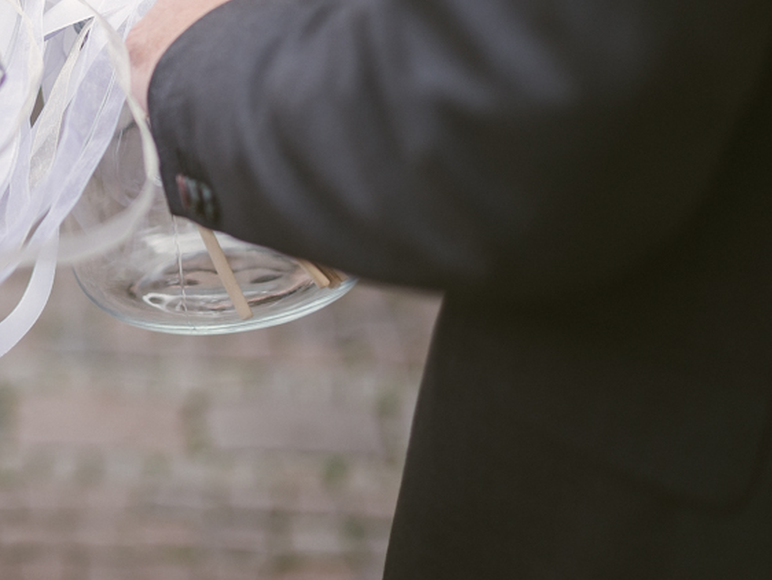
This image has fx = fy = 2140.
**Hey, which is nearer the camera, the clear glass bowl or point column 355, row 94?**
Point column 355, row 94

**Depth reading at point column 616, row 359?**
91.1 cm

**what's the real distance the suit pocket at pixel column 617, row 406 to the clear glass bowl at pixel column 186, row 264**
24.9 cm

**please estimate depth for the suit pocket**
91.2 cm

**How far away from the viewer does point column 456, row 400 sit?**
96.7 cm

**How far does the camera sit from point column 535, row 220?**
82.8 cm

